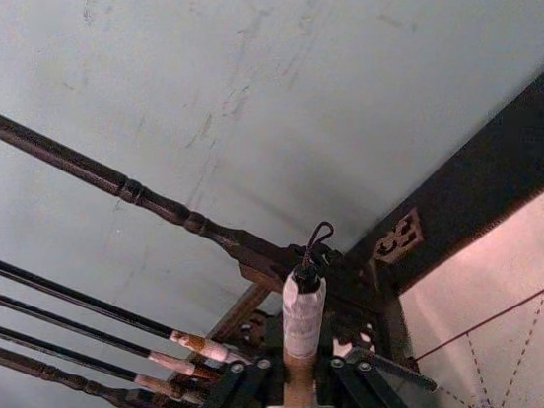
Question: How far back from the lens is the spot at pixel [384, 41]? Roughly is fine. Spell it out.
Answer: Twenty-seven centimetres.

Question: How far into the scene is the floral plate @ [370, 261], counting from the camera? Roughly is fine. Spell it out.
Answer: Not in view.

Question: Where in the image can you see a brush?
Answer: [302, 327]

